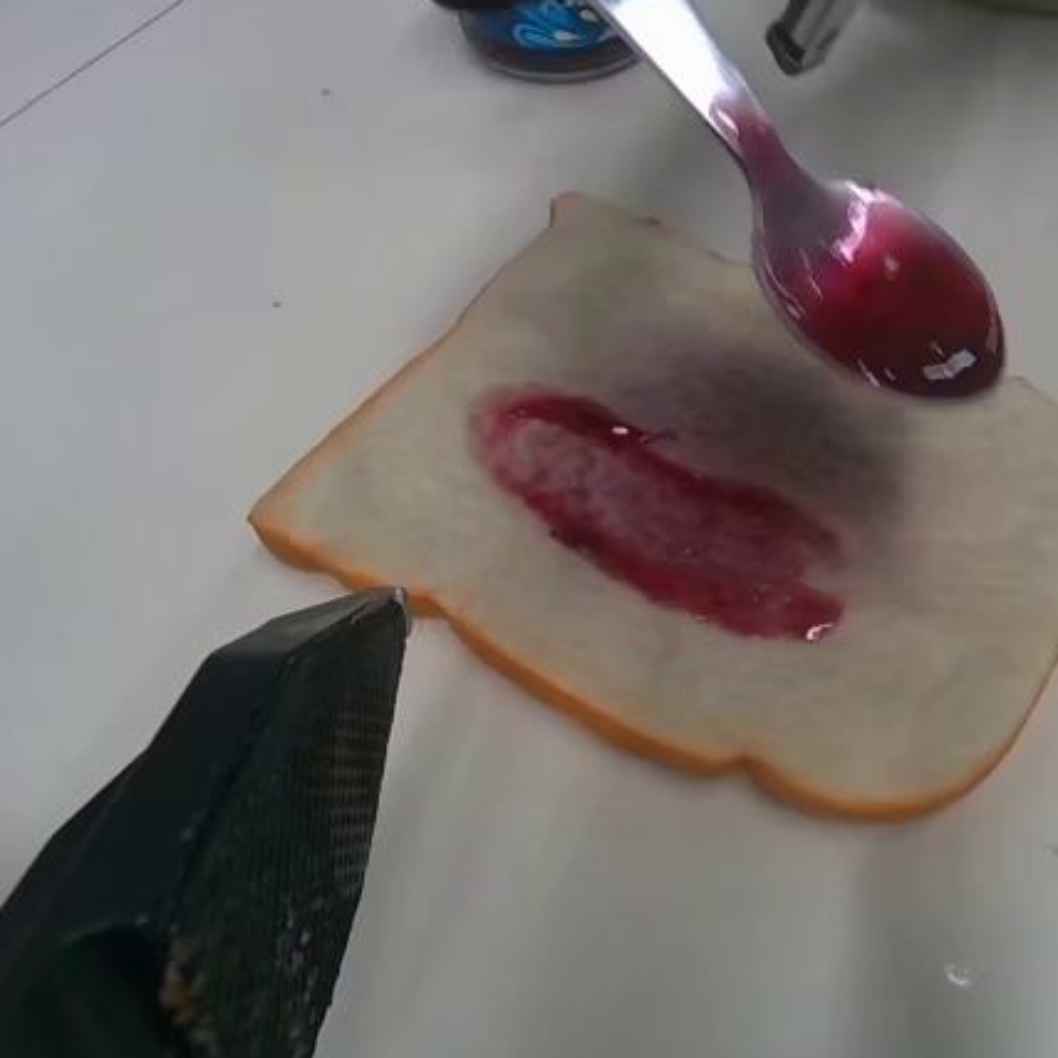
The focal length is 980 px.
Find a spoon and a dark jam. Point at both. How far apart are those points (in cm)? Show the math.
Spoon: at (873, 301), depth ≈ 13.3 cm
Dark jam: at (724, 551), depth ≈ 16.8 cm
Gap across the image ≈ 3.9 cm
Depth gap = 16.8 - 13.3 = 3.5 cm
Distance = √(gap across the image² + depth gap²) = √(3.9² + 3.5²) = 5.2 cm
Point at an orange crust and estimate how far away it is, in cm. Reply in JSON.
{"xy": [301, 551], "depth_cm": 17.2}
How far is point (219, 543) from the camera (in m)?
0.179
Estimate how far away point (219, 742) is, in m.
0.066
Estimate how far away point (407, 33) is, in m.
0.280
